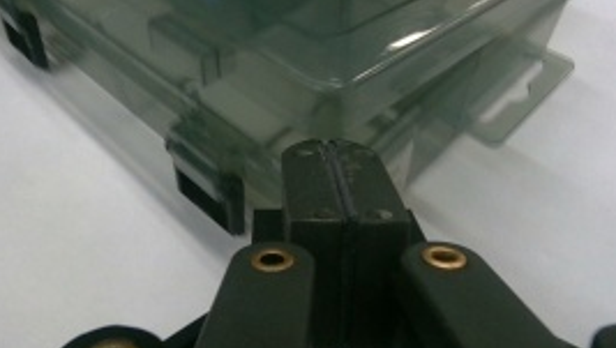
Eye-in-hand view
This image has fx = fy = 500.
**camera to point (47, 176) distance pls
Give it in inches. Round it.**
7 inches

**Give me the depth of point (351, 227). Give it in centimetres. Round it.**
8 centimetres

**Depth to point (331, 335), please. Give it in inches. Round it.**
3 inches

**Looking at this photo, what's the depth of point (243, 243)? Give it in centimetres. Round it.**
15 centimetres

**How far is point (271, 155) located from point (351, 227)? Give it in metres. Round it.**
0.04 metres

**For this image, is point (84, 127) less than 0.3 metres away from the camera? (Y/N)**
Y

